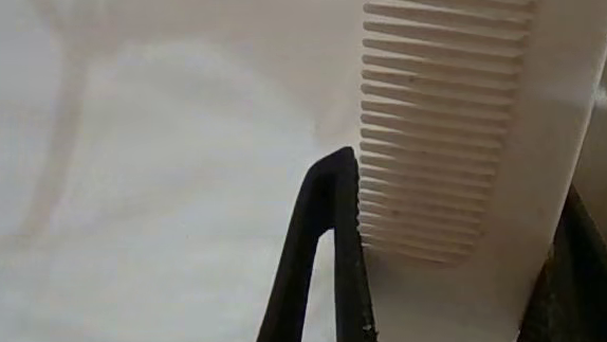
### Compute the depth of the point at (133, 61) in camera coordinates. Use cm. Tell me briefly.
18.7 cm.

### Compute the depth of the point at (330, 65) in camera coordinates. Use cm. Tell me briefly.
18.7 cm.

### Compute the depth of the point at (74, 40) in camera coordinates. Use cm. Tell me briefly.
18.7 cm.

